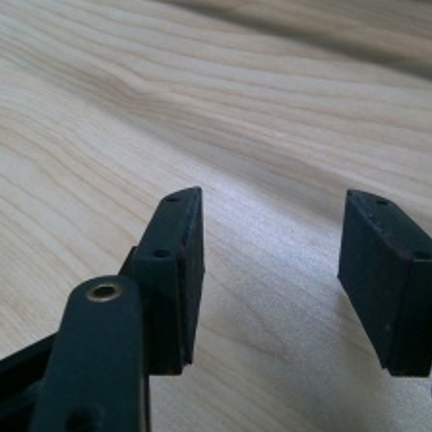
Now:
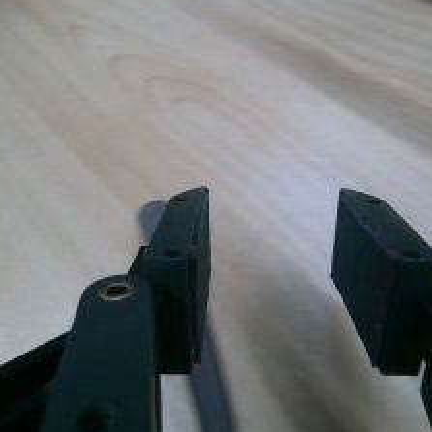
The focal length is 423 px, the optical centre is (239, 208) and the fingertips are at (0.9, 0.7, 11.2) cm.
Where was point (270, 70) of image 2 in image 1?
[65, 101]
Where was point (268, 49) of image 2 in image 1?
[65, 80]
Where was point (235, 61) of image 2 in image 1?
[33, 96]
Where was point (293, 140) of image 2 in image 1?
[80, 168]
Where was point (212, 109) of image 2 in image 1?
[6, 148]
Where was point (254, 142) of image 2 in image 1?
[44, 176]
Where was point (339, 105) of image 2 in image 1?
[126, 127]
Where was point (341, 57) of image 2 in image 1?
[131, 79]
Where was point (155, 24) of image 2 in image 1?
out of view
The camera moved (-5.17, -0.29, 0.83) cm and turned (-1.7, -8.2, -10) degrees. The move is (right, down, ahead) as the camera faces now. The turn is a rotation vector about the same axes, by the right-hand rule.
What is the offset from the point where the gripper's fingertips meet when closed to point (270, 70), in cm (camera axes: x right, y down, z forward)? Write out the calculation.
Same point in image 1: (65, 101)
Lens distortion: small
Without the rotation = (65, 101) rotated by (1.7, 8.2, 10) degrees = (152, 70)
Parallax in x = 152 - 270 = -118 px
Pixels from centre = 152 - 239 = -87 px
Depth = (focal length * move right - pixels from centre * move ahead) / parallax = (423 * (-5.17) - (-87) * 0.83) / (-118) = (-2186.91 - (-72.21)) / (-118) = -2114.7 / (-118) = 17.9 cm
Right of the camera = (x - centre x) * depth / focal length = (270 - 239) * 17.9 / 423 = 1.3 cm
Down from the camera = (y - centre y) * depth / focal length = (70 - 208) * 17.9 / 423 = -5.8 cm
From the fingertips = (right, down, depth) - fingertips = (1.3, -5.8, 17.9) - (0.9, 0.7, 11.2) = (0.4, -6.5, 6.7) cm
Between the fingers? no
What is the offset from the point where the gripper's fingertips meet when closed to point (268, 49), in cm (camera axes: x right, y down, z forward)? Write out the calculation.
Same point in image 1: (65, 80)
Lens distortion: small
Without the rotation = (65, 80) rotated by (1.7, 8.2, 10) degrees = (155, 50)
Parallax in x = 155 - 268 = -113 px
Pixels from centre = 155 - 239 = -84 px
Depth = (focal length * move right - pixels from centre * move ahead) / parallax = (423 * (-5.17) - (-84) * 0.83) / (-113) = (-2186.91 - (-69.72)) / (-113) = -2117.19 / (-113) = 18.7 cm
Right of the camera = (x - centre x) * depth / focal length = (268 - 239) * 18.7 / 423 = 1.3 cm
Down from the camera = (y - centre y) * depth / focal length = (49 - 208) * 18.7 / 423 = -7.0 cm
From the fingertips = (right, down, depth) - fingertips = (1.3, -7.0, 18.7) - (0.9, 0.7, 11.2) = (0.4, -7.7, 7.5) cm
Between the fingers? no
